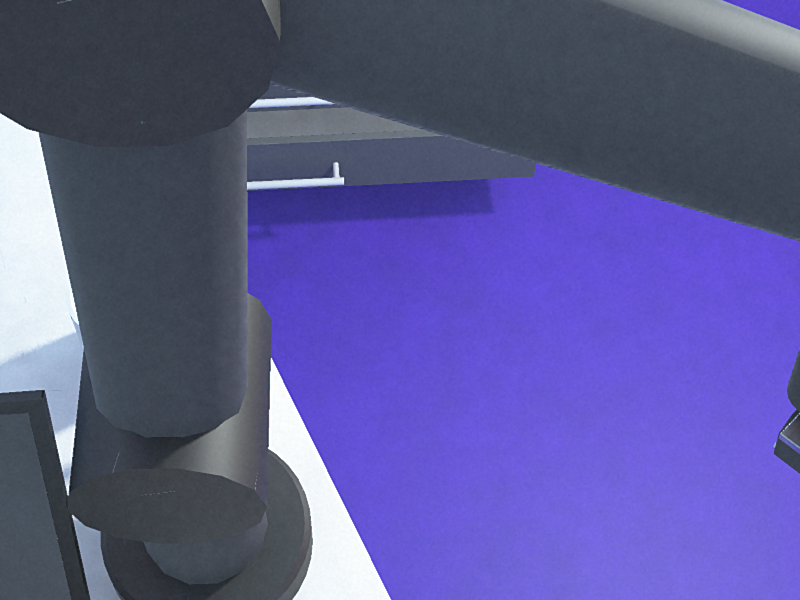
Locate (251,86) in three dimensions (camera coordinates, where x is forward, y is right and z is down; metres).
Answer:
(0.424, -0.045, -0.065)

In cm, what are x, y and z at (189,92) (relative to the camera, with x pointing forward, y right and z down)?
(42.6, -6.4, -6.3)

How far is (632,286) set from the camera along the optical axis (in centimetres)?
211.2

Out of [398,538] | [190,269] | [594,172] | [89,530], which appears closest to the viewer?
[594,172]

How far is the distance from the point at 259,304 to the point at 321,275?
1.369 m

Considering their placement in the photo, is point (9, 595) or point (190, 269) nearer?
point (190, 269)

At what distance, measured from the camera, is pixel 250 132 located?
6.765 ft

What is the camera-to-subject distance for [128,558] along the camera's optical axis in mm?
865

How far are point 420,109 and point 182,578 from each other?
0.473 meters

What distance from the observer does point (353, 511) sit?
1919 millimetres

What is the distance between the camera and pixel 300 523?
87.8 centimetres

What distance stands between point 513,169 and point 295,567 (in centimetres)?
122.2

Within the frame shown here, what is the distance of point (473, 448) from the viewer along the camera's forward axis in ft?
6.464

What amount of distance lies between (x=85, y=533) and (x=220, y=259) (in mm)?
407

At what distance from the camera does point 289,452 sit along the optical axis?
94.1cm

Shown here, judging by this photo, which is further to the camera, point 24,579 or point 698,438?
point 698,438

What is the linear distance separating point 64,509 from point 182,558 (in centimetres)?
8.0

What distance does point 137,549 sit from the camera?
2.848 feet

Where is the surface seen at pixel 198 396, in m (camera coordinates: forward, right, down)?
(0.648, -0.094, 0.045)

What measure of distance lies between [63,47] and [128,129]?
0.041 metres

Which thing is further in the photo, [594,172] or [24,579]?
[24,579]

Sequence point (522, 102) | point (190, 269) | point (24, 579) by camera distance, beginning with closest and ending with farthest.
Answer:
1. point (522, 102)
2. point (190, 269)
3. point (24, 579)

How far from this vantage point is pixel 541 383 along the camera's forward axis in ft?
6.643
